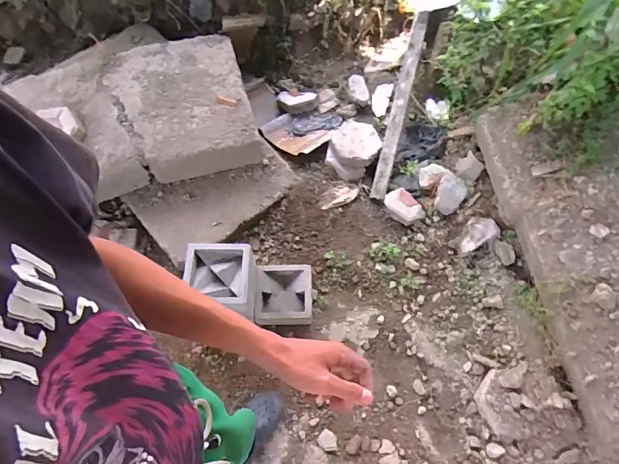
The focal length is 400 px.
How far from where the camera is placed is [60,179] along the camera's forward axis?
272 millimetres

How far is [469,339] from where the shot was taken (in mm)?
1416

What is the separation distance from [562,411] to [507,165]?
0.811m

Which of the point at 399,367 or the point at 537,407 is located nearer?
the point at 537,407

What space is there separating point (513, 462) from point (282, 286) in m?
0.932

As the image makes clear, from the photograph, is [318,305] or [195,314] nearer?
[195,314]

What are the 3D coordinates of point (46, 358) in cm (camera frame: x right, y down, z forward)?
(-15.2, 7.3, 23.7)

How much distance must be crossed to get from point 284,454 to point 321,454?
4.71 inches

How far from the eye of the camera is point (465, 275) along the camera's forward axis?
1505 mm

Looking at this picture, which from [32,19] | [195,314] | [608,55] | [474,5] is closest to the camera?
[195,314]

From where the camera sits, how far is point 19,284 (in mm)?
221

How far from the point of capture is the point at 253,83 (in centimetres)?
188.2

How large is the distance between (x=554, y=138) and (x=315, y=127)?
3.114 ft

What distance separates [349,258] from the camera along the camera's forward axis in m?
1.575

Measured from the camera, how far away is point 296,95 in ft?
6.114

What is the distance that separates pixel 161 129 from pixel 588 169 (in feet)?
4.787

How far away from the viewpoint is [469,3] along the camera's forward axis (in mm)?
1470

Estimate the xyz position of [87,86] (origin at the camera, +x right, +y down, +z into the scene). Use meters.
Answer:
(-0.828, -0.545, 1.526)

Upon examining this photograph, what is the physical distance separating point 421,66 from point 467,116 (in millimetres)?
302

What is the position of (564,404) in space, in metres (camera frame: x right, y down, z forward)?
(0.775, 0.525, 1.207)

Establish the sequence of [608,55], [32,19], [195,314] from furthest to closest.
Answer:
[32,19], [608,55], [195,314]

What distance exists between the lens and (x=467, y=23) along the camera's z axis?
1547mm
